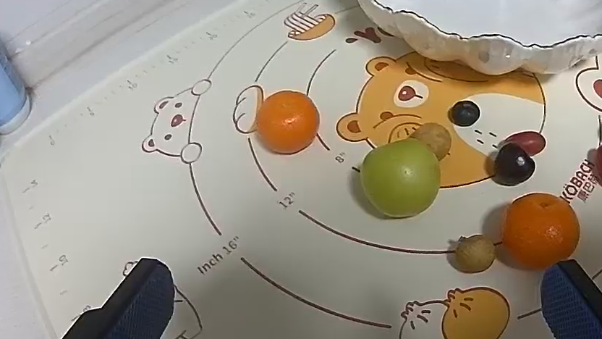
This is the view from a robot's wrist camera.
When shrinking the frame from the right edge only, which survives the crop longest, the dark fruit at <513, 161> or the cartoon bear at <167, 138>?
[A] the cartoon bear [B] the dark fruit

A

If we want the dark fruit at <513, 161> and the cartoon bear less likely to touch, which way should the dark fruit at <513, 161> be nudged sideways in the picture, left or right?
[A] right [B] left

A

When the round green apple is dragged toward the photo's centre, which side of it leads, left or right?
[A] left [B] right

A

